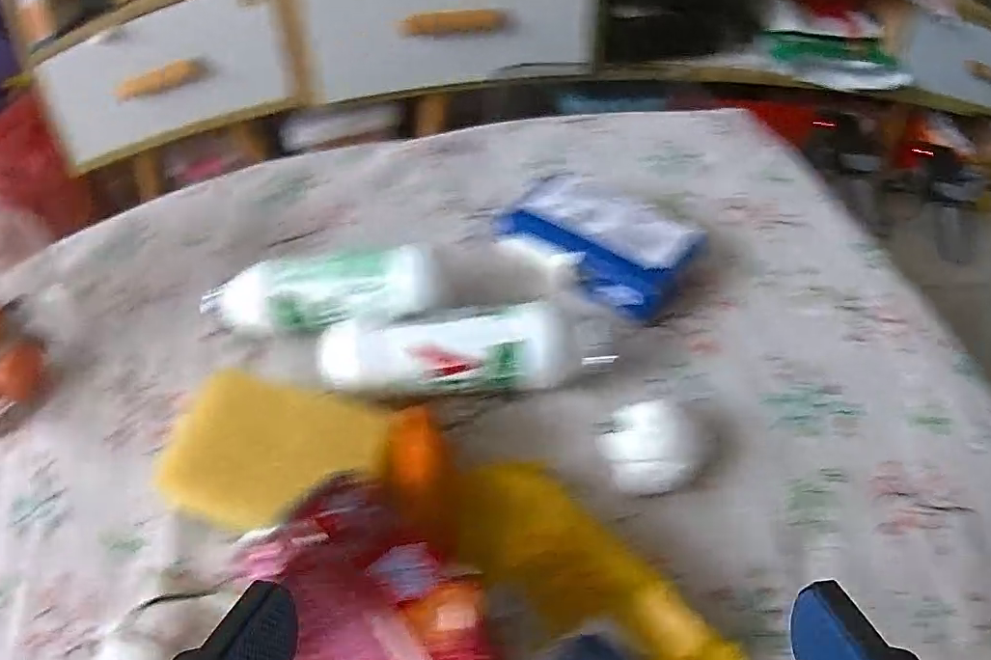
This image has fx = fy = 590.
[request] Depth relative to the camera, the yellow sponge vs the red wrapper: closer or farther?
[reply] farther
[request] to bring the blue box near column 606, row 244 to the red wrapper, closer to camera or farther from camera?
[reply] closer
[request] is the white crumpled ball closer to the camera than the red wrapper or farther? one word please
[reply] farther
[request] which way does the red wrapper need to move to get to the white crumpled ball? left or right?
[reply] right
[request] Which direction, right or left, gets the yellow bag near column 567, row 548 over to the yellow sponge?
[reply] left
